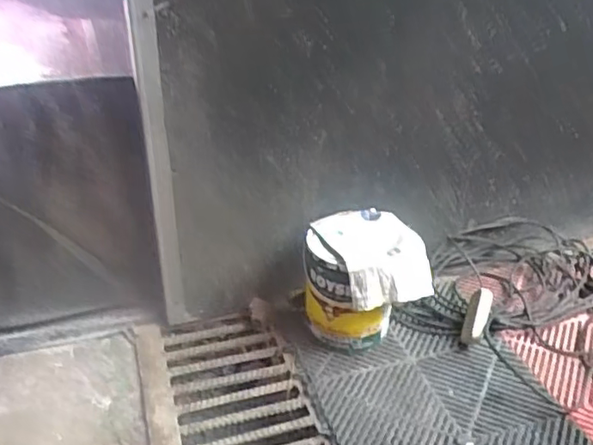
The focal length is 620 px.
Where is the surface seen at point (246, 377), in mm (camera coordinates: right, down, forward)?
(-96, 297, 1184)

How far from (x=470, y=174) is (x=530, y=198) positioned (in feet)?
0.723

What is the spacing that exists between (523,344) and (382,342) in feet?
0.889

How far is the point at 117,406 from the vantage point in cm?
110.6

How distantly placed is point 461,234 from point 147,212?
0.685m

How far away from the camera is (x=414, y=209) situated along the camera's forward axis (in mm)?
1326

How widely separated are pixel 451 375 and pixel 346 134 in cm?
49.5

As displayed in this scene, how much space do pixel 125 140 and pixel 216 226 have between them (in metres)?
0.249

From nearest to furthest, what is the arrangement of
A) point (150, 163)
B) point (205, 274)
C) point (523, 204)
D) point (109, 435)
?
1. point (109, 435)
2. point (150, 163)
3. point (205, 274)
4. point (523, 204)

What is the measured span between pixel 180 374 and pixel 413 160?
63.6 centimetres

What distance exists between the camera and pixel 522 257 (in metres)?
1.401

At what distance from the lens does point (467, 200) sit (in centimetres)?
135.6

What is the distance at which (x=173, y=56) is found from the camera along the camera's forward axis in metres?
1.053

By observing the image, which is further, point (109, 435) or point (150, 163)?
point (150, 163)

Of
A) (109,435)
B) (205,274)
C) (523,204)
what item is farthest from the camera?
(523,204)

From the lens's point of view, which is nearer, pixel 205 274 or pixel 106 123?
pixel 106 123

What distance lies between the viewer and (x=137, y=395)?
3.690 feet

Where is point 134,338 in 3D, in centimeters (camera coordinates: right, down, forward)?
(-33.0, 23.7, 126.0)

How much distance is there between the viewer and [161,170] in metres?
1.164

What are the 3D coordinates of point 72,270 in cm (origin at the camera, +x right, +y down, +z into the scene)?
(-44.4, 9.5, 123.0)

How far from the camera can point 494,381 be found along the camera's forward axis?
111.4cm

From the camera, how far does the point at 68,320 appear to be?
1.259 meters
